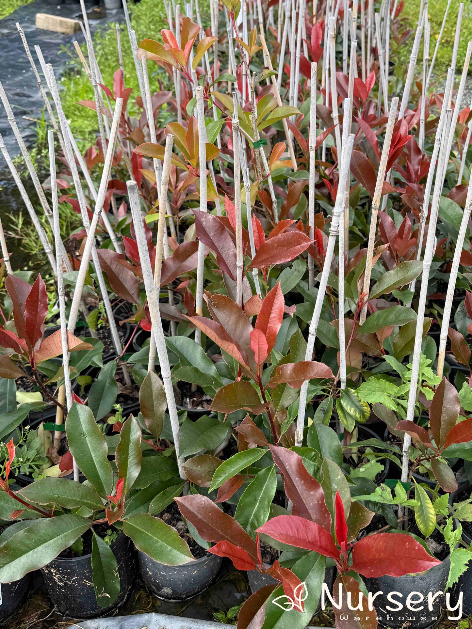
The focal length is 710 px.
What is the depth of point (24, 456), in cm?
133.2
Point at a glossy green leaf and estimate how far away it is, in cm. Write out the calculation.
Location: (89, 448)
Opposite edges: (74, 402), (105, 495)
Apparent span = √((105 − 74)² + (495 − 402)²) = 98 px
Actual span ≈ 16.3 cm
Distance from the camera = focal length × actual span ÷ apparent span = 710 × 16.3 ÷ 98 = 118.1 cm
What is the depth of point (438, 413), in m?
1.094
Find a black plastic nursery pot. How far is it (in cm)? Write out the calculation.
Location: (80, 582)
Opposite edges: (50, 597), (135, 560)
Apparent span = √((135 − 50)² + (597 − 560)²) = 93 px
Actual span ≈ 16.4 cm
Distance from the camera = focal length × actual span ÷ apparent span = 710 × 16.4 ÷ 93 = 125.2 cm
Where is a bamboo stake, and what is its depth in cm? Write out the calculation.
Location: (424, 290)
Opposite edges: (399, 513), (449, 73)
Apparent span = √((449 − 399)² + (513 − 73)²) = 443 px
Actual span ≈ 67.7 cm
Distance from the camera = focal length × actual span ÷ apparent span = 710 × 67.7 ÷ 443 = 108.5 cm
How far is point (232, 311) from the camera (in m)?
1.083
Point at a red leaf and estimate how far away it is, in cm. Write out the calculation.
Location: (390, 556)
Opposite edges: (352, 555), (438, 559)
Apparent span = √((438 − 352)² + (559 − 555)²) = 86 px
Actual span ≈ 11.8 cm
Distance from the camera = focal length × actual span ÷ apparent span = 710 × 11.8 ÷ 86 = 97.4 cm
